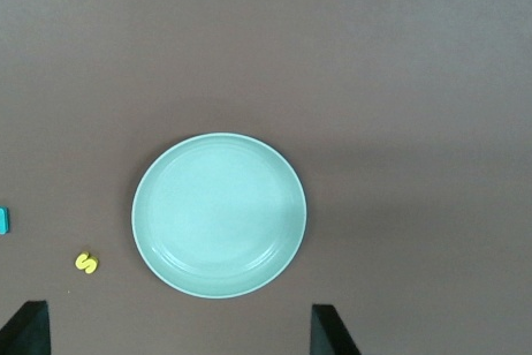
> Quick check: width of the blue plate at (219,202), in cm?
20 centimetres.
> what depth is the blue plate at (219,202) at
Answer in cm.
52 centimetres.
